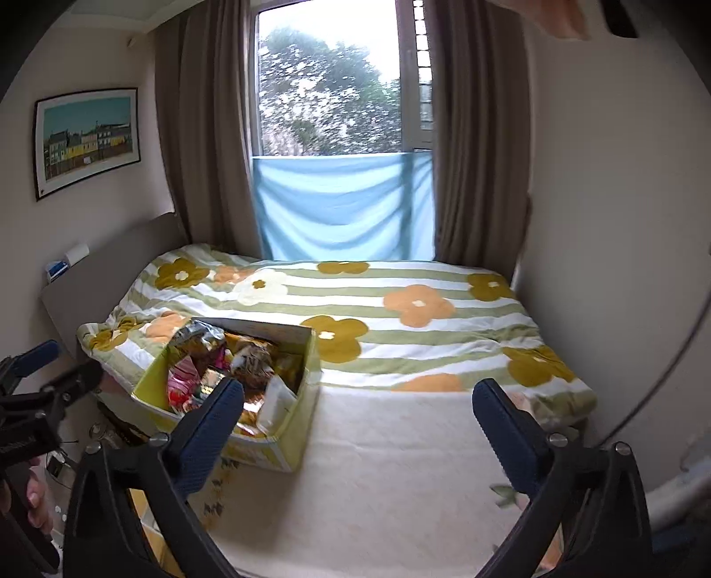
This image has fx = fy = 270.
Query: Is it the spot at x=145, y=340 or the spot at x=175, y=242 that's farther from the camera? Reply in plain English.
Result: The spot at x=175, y=242 sits farther back.
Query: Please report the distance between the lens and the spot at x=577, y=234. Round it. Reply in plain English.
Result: Somewhere near 79 cm.
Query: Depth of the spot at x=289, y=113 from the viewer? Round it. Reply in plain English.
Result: Depth: 129 cm.
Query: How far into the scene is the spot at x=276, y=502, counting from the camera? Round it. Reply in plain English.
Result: It's 33 cm away.
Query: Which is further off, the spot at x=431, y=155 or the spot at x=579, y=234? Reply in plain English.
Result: I'd go with the spot at x=431, y=155.
